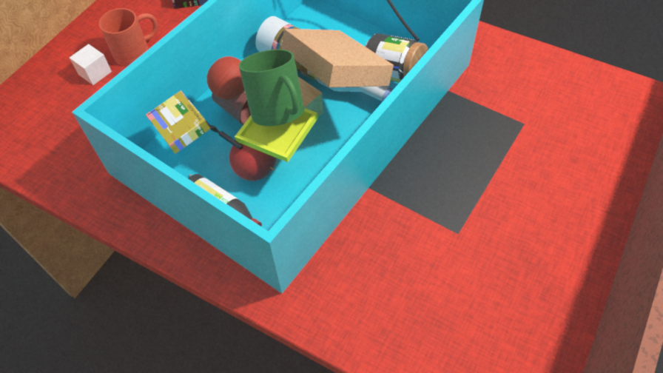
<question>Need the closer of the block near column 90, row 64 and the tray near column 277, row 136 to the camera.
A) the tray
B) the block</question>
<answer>A</answer>
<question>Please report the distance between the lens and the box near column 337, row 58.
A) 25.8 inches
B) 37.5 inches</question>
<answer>B</answer>
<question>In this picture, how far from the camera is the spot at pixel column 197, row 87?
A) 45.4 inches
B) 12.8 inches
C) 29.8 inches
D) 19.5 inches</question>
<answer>A</answer>
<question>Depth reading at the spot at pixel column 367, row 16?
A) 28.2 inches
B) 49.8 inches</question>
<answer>B</answer>
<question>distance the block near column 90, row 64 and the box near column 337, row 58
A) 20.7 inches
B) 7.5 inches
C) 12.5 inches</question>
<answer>A</answer>
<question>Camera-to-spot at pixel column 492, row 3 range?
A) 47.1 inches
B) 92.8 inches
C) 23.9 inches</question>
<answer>B</answer>
